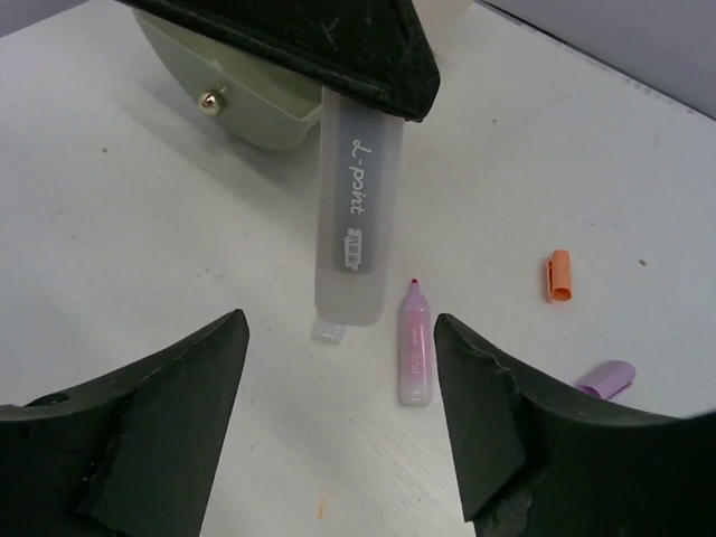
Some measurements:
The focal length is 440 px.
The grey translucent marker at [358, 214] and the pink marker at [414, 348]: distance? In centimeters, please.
22.4 cm
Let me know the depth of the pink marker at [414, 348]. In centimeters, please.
33.7 cm
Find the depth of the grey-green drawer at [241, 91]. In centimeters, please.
36.8 cm
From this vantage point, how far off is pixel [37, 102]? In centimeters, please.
47.6 cm
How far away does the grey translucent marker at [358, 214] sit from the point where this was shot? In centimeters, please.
13.0 cm
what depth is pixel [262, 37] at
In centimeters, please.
9.9 cm
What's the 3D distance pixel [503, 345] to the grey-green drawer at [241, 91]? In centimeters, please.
30.3 cm
